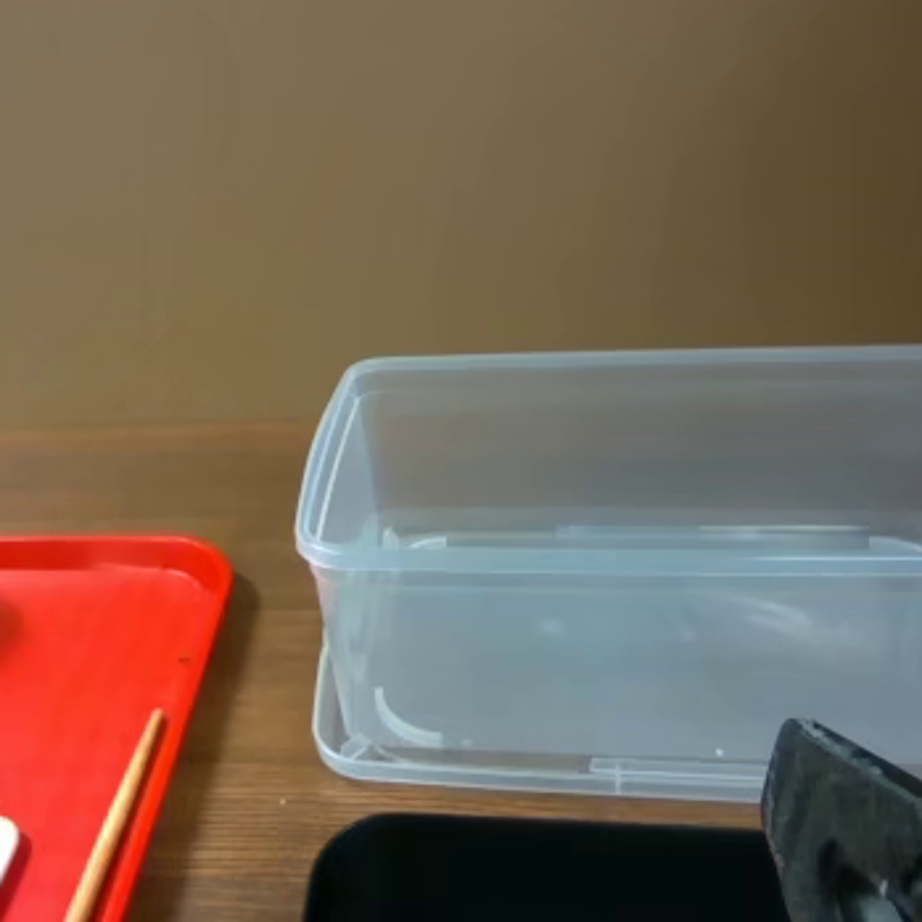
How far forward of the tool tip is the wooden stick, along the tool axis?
About 139 millimeters.
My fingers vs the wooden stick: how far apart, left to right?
Left: 89 millimeters.
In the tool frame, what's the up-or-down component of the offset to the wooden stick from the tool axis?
Down: 184 millimeters.
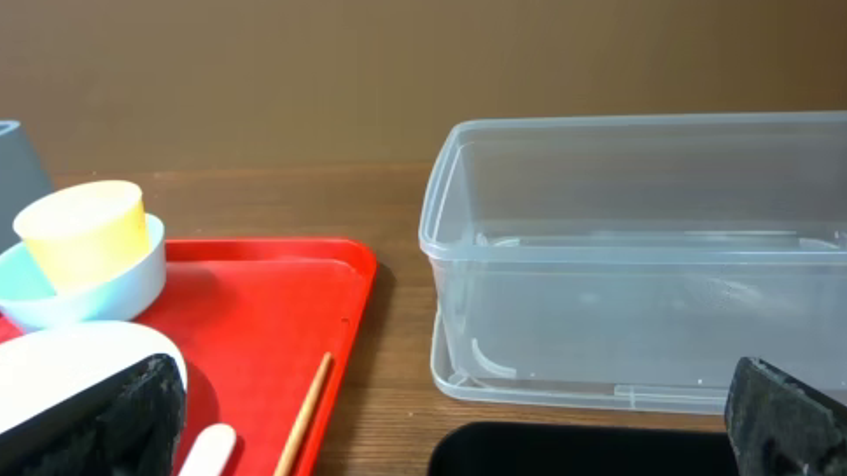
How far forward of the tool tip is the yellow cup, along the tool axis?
About 242 millimeters.
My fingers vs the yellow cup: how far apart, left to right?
Left: 243 millimeters.
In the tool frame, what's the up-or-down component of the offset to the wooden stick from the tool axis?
Down: 185 millimeters.
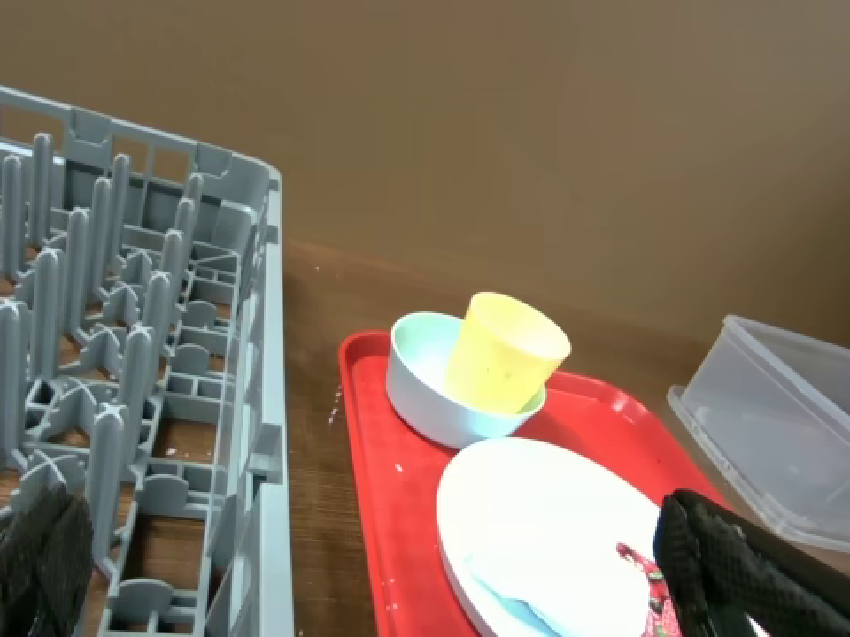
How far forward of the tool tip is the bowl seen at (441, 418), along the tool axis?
About 240 millimeters.
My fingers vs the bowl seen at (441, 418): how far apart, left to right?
Right: 44 millimeters.
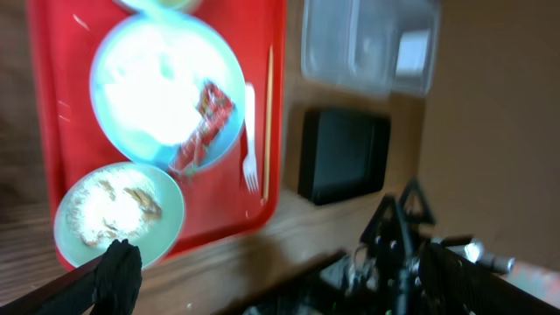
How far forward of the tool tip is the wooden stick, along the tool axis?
About 396 millimeters.
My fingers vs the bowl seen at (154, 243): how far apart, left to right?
Left: 151 millimeters.
